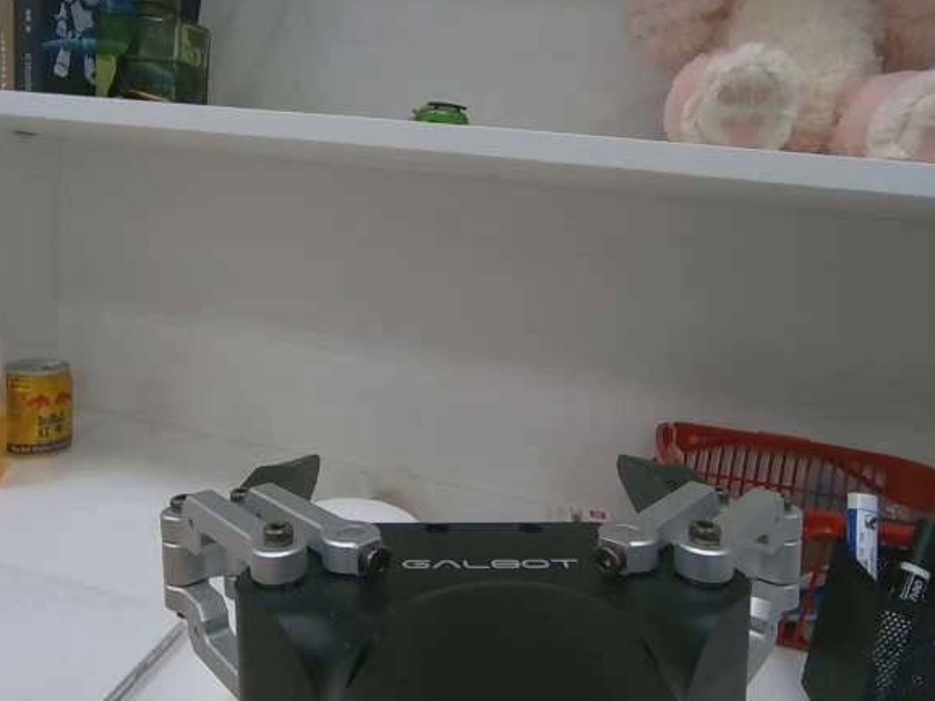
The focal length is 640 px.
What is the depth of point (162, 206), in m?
0.730
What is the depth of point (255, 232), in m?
0.707
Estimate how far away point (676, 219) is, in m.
0.601
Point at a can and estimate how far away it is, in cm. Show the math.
Position in the image: (39, 389)
Edges: (39, 360), (39, 454)
Span in pixels = 454 - 360 = 94 px
Real span ≈ 9.6 cm
Distance from the camera = focal length · real span / span in pixels = 640 · 9.6 / 94 = 65.4 cm
